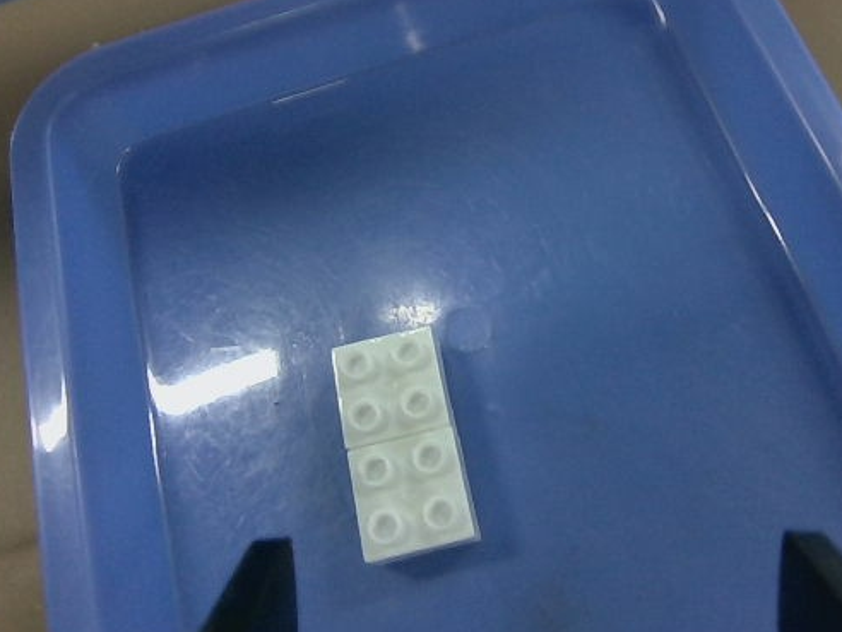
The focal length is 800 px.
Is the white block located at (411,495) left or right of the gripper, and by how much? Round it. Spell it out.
left: three centimetres

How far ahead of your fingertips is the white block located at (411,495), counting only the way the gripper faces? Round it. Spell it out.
six centimetres

